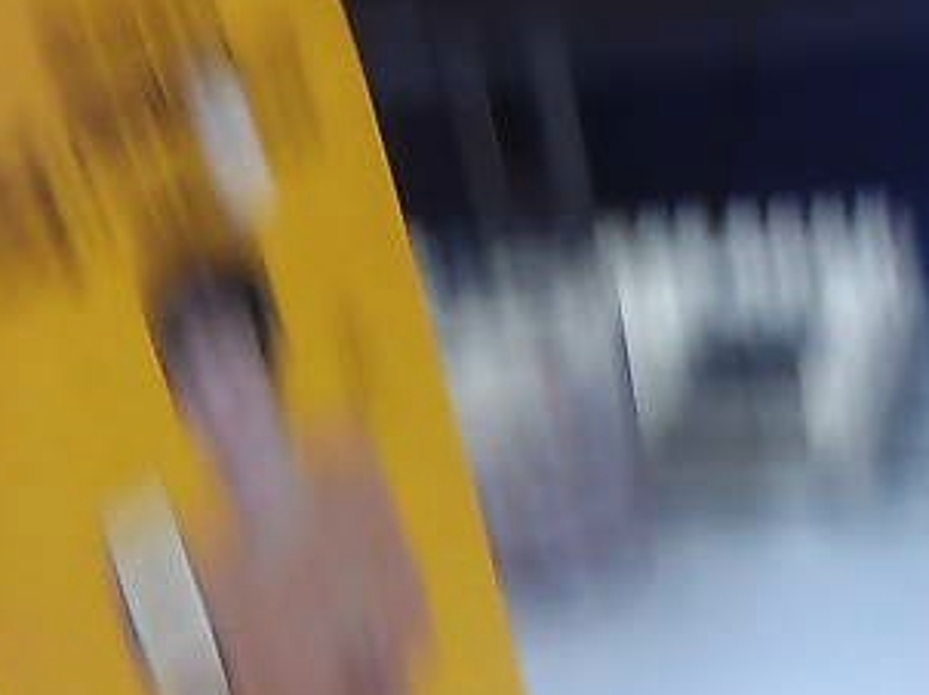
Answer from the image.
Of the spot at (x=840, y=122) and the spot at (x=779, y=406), the spot at (x=840, y=122) is higher.
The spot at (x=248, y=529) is 14 cm above the table.
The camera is 27 cm above the table.
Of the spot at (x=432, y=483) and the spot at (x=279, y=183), the spot at (x=432, y=483) is lower.
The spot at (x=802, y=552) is 0 cm above the table.
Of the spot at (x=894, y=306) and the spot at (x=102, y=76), the spot at (x=102, y=76) is higher.
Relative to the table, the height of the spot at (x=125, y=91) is 23 cm.
